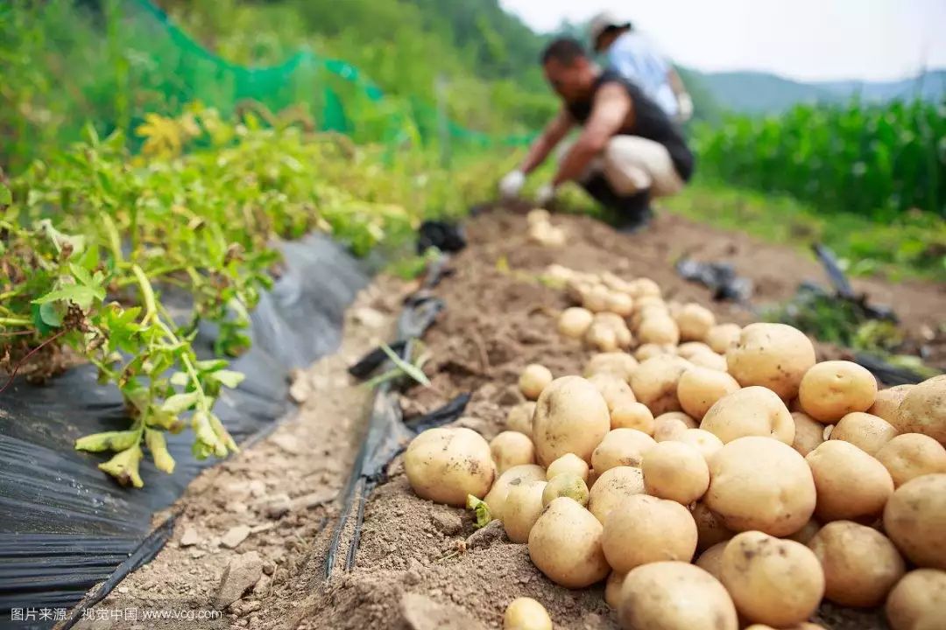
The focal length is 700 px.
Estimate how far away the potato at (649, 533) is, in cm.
54.2
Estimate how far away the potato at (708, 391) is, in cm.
71.6
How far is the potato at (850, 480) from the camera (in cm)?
55.6
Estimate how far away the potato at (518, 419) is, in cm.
82.2
